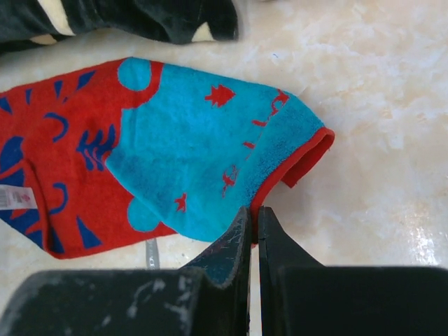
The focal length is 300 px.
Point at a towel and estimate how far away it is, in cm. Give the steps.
Pixel: (224, 136)
Opposite edges: (199, 239), (235, 79)
Span in pixels = √((235 − 199)² + (239 − 79)²) = 164 px
True span ≈ 16.3 cm
Depth = focal length × true span ÷ span in pixels = 300 × 16.3 ÷ 164 = 29.8 cm
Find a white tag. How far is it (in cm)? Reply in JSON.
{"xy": [3, 197], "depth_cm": 34.2}
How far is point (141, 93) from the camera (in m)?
0.349
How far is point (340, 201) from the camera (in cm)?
27.6
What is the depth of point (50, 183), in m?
0.367
